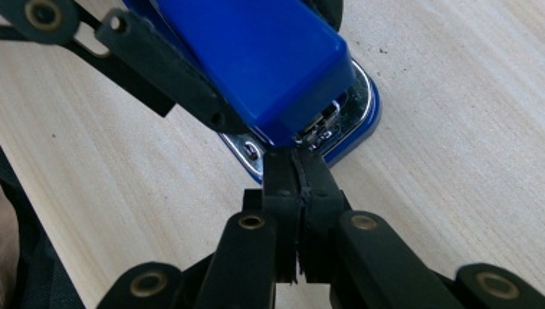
<question>Is pixel 156,247 less than 10 inches away from where the picture was taken?
[A] Yes [B] No</question>
<answer>[A]</answer>
<question>Is the chrome plate at 357,101 less than 2 inches away from where the picture was taken?
[A] Yes [B] No</question>
<answer>[B]</answer>
<question>Is pixel 58,178 less than 10 inches away from where the picture was taken?
[A] No [B] Yes</question>
<answer>[B]</answer>
